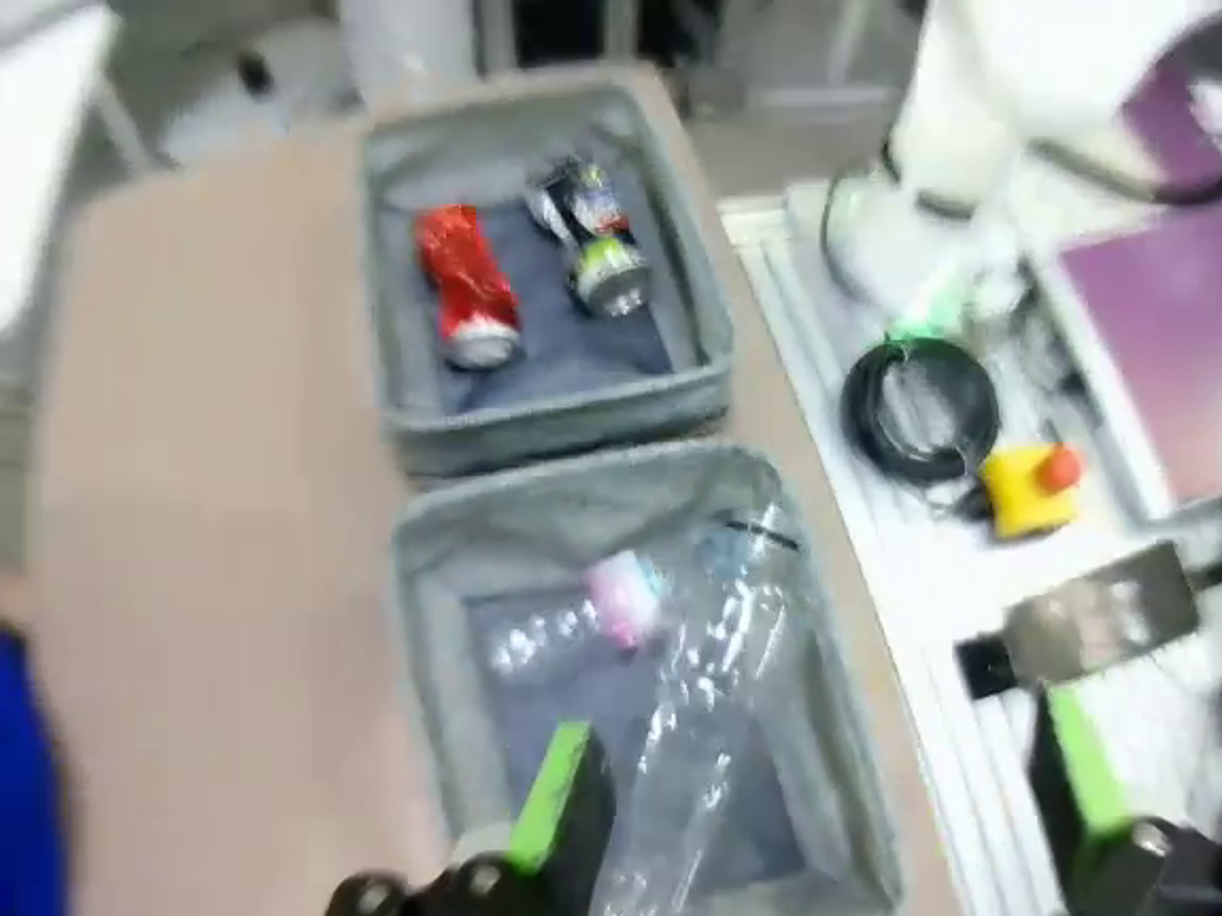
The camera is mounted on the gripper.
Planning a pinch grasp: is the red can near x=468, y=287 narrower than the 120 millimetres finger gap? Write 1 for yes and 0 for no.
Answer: 1
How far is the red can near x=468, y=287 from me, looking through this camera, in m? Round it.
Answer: 0.49 metres
